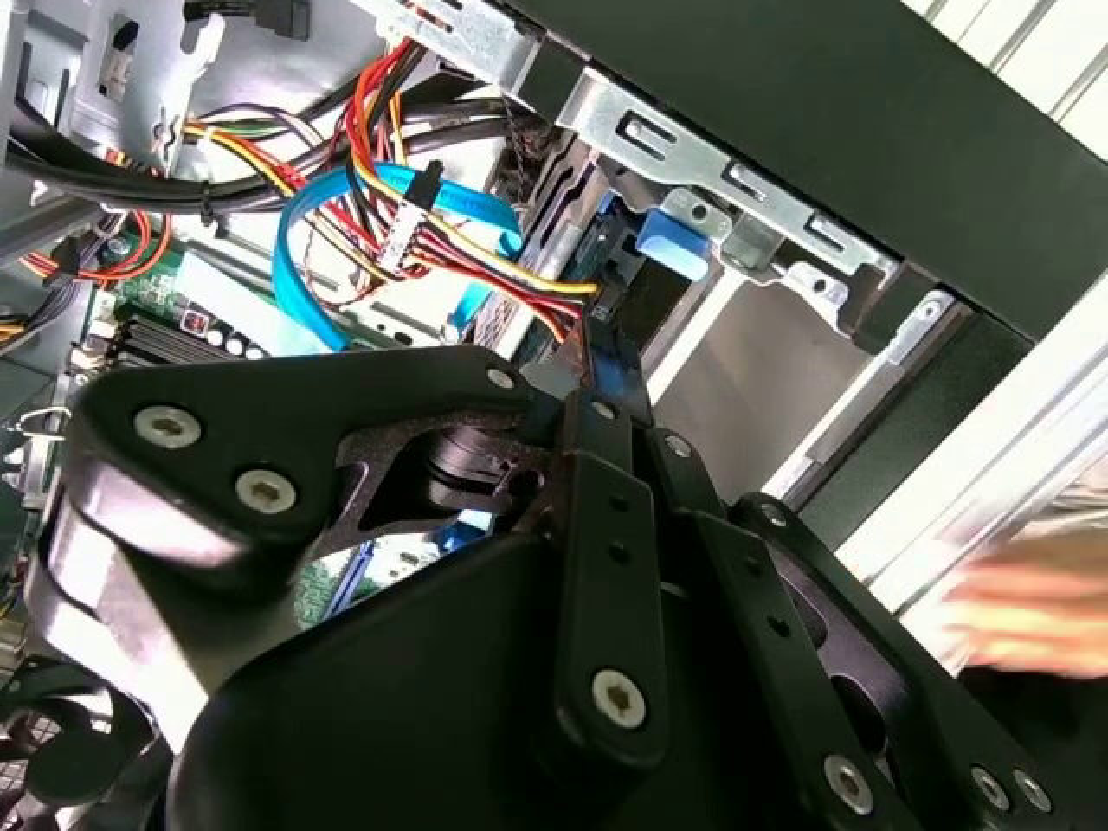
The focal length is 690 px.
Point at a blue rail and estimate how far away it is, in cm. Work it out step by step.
Position in the image: (667, 232)
Edge pixels: (641, 227), (707, 264)
Span in the image = √((707 - 641)² + (264 - 227)²) = 76 px
Actual span ≈ 1.7 cm
Depth = focal length × actual span / span in the image = 690 × 1.7 / 76 = 15.4 cm
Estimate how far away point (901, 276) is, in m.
0.15
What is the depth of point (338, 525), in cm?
9.5
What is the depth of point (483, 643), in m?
0.07
